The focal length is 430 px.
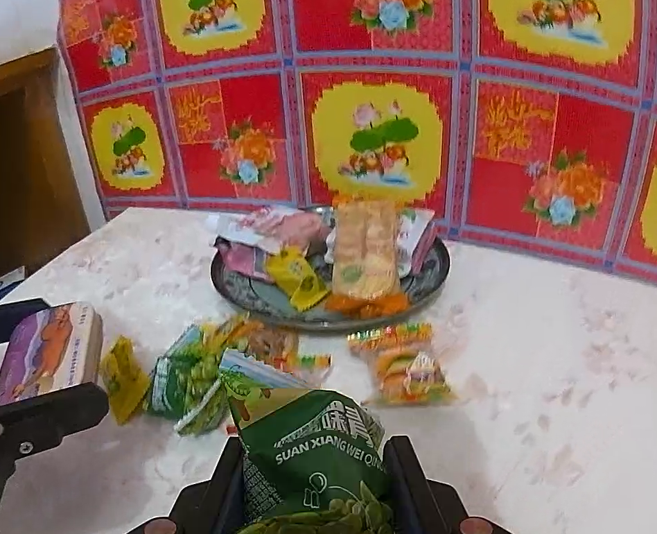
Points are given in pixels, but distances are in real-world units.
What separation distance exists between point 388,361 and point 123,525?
0.513 feet

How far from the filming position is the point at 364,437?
95mm

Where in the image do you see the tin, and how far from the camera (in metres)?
(50, 355), 0.141 metres

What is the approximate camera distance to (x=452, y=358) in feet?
0.782

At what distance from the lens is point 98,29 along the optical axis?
371 millimetres

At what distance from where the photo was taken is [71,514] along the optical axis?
0.502ft

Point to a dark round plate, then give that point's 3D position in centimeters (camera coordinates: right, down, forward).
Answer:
(428, 282), at (6.9, 1.0, 28.7)

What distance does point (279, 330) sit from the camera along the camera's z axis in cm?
24.9

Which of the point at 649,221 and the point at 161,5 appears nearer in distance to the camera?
the point at 649,221

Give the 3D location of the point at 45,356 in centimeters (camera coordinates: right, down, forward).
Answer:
(-11.4, 3.2, 14.1)

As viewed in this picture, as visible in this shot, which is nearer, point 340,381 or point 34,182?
point 340,381

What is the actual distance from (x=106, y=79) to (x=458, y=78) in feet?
1.221

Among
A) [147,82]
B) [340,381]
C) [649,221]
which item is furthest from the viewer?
[147,82]

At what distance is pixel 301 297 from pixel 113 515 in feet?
0.575

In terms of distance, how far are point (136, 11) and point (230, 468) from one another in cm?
44.5

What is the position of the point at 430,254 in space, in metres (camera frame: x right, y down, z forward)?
(0.078, -0.011, 0.323)

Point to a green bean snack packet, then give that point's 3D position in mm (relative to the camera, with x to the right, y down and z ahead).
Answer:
(321, 497), at (-1, 48, 80)

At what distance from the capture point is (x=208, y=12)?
0.334 meters

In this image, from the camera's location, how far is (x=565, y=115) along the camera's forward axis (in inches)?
11.03

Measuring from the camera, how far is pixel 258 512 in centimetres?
8.6
